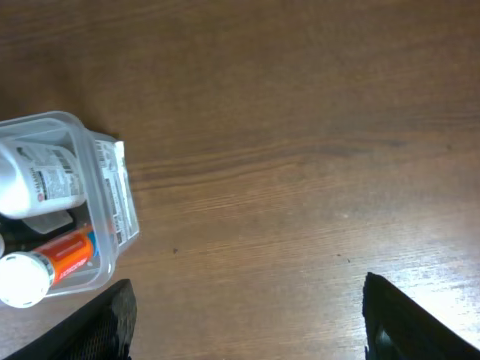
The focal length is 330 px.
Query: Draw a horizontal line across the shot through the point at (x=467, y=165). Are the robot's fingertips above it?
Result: no
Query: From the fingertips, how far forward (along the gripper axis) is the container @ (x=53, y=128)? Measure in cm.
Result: 15.9 cm
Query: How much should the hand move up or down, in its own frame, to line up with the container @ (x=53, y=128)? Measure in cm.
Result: up by 0.6 cm
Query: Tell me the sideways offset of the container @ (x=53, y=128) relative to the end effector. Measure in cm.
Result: left by 13.6 cm
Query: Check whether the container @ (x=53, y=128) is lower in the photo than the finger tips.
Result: no
